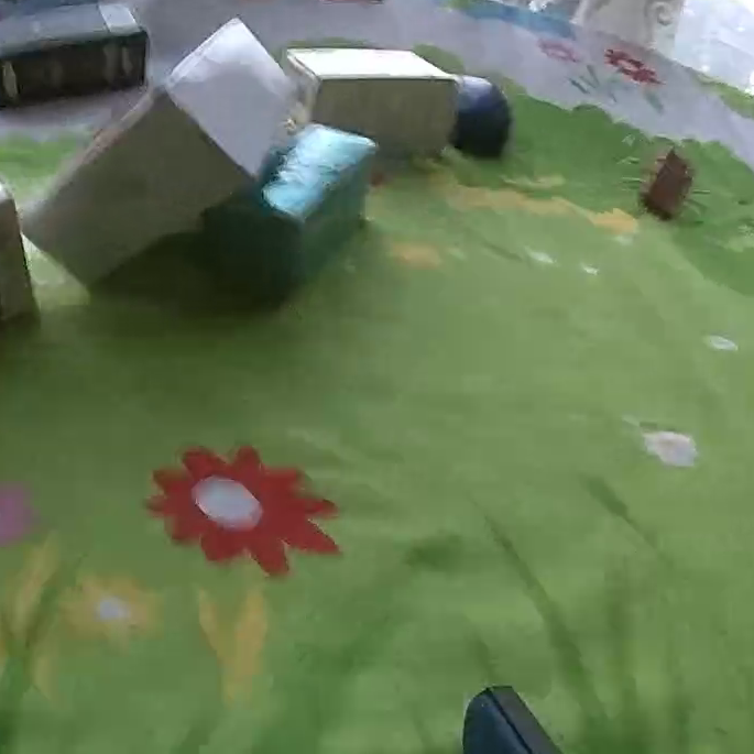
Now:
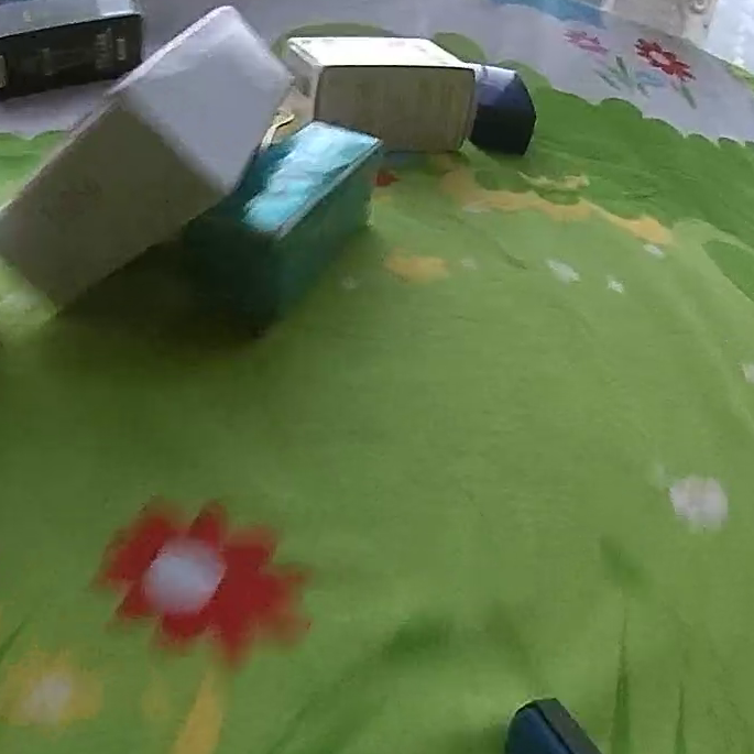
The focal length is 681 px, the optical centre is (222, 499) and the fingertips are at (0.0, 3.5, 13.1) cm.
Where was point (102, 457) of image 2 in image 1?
[141, 408]
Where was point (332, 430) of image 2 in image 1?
[346, 386]
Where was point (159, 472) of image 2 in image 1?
[194, 420]
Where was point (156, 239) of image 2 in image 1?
[186, 221]
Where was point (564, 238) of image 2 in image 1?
[541, 229]
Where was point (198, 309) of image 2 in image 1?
[215, 288]
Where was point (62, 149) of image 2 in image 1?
[104, 139]
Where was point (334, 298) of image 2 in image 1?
[337, 279]
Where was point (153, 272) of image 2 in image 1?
[171, 257]
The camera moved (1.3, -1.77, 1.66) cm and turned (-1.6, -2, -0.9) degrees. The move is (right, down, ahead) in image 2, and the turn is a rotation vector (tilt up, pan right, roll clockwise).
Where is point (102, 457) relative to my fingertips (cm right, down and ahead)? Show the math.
Same point in image 1: (141, 408)
Lens distortion: small
Corrected for the turn = (141, 408) rotated by (1.6, 2, 0.9) degrees = (166, 388)
Parallax in y = 388 - 457 = -69 px
Pixels from centre = 388 - 499 = -111 px
Depth = (focal length × move down - pixels from centre × move ahead) / parallax = (681 × (-1.77) - (-111) × 1.66) / (-69) = (-1205.37 - (-184.26)) / (-69) = -1021.11 / (-69) = 14.8 cm
Right of the camera = (x - centre x) × depth / focal length = (102 - 222) × 14.8 / 681 = -2.6 cm
Down from the camera = (y - centre y) × depth / focal length = (457 - 499) × 14.8 / 681 = -0.9 cm
From the fingertips = (right, down, depth) - fingertips = (-2.6, -0.9, 14.8) - (0.0, 3.5, 13.1) = (-2.6, -4.4, 1.7) cm
If I closed now, would that point be between the fingertips? no
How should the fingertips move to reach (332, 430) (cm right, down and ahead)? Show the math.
Same point in image 1: (346, 386)
Lens distortion: small
Corrected for the turn = (346, 386) rotated by (1.6, 2, 0.9) degrees = (373, 368)
Parallax in y = 368 - 430 = -62 px
Pixels from centre = 368 - 499 = -131 px
Depth = (focal length × move down - pixels from centre × move ahead) / parallax = (681 × (-1.77) - (-131) × 1.66) / (-62) = (-1205.37 - (-217.46)) / (-62) = -987.91 / (-62) = 15.9 cm
Right of the camera = (x - centre x) × depth / focal length = (332 - 222) × 15.9 / 681 = 2.6 cm
Down from the camera = (y - centre y) × depth / focal length = (430 - 499) × 15.9 / 681 = -1.6 cm
From the fingertips = (right, down, depth) - fingertips = (2.6, -1.6, 15.9) - (0.0, 3.5, 13.1) = (2.6, -5.1, 2.8) cm
If I closed now, would that point be between the fingertips? no
